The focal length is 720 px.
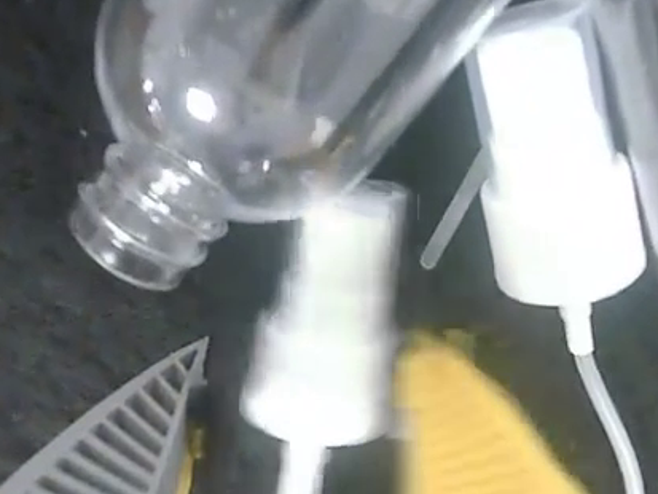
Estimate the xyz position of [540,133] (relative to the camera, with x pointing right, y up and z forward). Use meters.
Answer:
(0.032, 0.017, 0.110)

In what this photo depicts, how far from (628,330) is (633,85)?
4.6 centimetres

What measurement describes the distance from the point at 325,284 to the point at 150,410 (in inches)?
1.31

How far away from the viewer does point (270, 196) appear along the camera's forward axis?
0.332ft

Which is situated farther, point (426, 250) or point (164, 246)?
point (426, 250)

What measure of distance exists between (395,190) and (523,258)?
25 millimetres

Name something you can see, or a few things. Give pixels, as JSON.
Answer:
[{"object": "clear uncapped bottle", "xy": [317, 66]}]

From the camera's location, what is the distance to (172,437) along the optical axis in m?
0.107

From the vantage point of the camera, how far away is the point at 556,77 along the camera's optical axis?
0.355 ft

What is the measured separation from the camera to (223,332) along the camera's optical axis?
140mm

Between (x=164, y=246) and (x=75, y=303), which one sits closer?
(x=164, y=246)

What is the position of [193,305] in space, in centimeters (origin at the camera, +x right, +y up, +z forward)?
(-2.6, -1.1, 13.8)

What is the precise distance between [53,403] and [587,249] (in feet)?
0.346

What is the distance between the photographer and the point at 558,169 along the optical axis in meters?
0.111

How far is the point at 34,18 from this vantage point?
12.4cm

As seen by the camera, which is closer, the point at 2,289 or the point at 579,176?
the point at 579,176

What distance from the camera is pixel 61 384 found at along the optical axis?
0.472 ft

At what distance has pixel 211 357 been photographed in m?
0.141
